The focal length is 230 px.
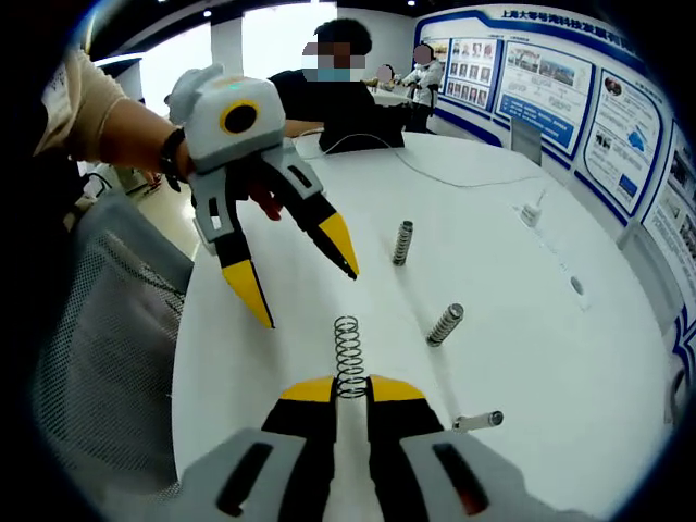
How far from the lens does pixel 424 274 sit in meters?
0.260

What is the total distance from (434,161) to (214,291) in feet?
1.785

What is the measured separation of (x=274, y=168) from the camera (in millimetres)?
159

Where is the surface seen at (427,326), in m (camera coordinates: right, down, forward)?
(0.076, 0.058, 0.216)

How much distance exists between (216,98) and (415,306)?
0.818 feet

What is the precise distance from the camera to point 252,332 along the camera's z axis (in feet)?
0.669

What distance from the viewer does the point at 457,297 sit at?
240mm

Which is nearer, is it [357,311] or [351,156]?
[357,311]

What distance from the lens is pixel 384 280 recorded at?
25.3 centimetres

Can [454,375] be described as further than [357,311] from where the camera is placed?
No

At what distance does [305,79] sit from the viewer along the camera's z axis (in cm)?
56.4

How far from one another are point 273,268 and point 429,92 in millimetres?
2564

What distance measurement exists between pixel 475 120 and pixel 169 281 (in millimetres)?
3249

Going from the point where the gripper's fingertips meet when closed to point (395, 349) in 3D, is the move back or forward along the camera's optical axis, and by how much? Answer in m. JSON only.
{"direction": "forward", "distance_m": 0.074}

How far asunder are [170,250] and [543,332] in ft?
1.593

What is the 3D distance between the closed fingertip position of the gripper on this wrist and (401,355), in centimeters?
8.4

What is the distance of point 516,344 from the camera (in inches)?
7.82

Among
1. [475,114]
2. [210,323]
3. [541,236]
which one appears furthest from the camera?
[475,114]

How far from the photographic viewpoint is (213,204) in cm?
14.0

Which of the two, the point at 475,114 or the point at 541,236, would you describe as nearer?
the point at 541,236

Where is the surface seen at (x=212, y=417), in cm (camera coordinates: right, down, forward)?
(-12.3, 13.1, 14.2)

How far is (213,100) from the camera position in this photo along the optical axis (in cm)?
9.1

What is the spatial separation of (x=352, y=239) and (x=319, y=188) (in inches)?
5.28

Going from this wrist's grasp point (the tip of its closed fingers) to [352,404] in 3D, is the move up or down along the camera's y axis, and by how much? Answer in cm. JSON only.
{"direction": "down", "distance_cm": 5.0}

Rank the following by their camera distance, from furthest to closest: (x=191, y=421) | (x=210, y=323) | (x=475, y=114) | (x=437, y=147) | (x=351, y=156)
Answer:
(x=475, y=114) > (x=437, y=147) > (x=351, y=156) > (x=210, y=323) > (x=191, y=421)

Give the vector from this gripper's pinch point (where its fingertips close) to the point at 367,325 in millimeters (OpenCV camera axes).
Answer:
(10, -7, 90)

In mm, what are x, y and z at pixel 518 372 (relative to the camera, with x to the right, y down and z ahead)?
(175, 109, 176)
